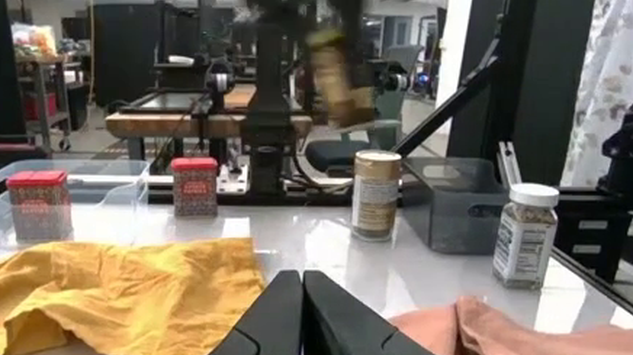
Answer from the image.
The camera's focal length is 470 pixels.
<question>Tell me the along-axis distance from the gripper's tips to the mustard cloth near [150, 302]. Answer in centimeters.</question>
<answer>30.1 cm.</answer>
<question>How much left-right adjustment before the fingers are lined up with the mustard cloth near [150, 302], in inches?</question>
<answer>4.7 in to the left.</answer>
